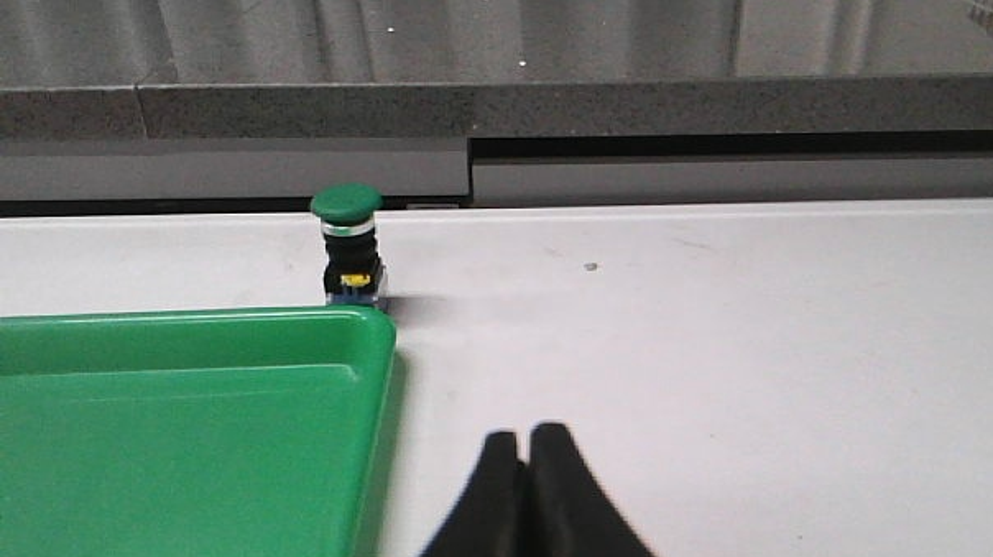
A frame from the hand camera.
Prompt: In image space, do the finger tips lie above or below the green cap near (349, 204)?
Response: below

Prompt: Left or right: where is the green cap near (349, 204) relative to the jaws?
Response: left

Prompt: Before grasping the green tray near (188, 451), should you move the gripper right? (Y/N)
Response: N

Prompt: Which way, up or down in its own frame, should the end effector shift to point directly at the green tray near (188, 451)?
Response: down

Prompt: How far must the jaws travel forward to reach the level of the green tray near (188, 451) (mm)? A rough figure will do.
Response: 220

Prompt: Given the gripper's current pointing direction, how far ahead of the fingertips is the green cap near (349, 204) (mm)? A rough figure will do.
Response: 317

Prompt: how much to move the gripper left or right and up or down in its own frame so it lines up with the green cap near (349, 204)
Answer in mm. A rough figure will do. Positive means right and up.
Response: (-97, -48)

